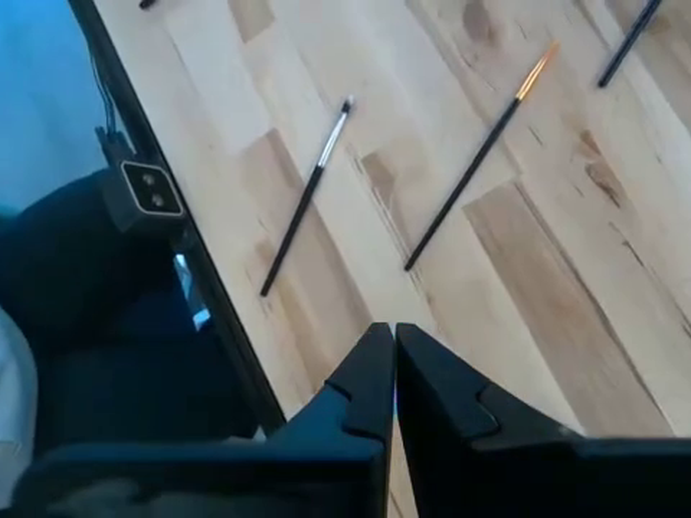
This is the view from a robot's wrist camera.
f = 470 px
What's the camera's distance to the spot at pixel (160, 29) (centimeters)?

About 37.7 cm from the camera.

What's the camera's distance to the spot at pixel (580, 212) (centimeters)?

About 28.0 cm from the camera.

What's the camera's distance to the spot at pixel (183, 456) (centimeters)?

About 3.4 cm from the camera.

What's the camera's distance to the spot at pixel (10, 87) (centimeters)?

About 157.1 cm from the camera.

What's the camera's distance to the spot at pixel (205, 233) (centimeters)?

About 36.5 cm from the camera.

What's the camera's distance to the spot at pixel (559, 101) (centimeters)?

About 28.4 cm from the camera.

